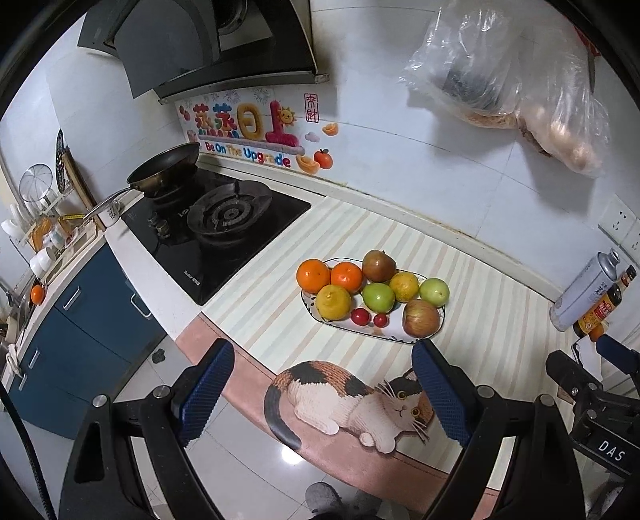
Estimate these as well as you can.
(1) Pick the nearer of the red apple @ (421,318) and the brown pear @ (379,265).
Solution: That would be the red apple.
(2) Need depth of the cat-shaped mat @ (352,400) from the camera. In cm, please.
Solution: 36cm from the camera.
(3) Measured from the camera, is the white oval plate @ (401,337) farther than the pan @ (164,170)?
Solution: nope
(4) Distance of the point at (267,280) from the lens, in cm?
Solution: I'd say 53cm.
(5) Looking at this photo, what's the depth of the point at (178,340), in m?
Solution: Depth: 0.44m.
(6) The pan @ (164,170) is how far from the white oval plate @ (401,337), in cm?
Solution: Approximately 82cm.
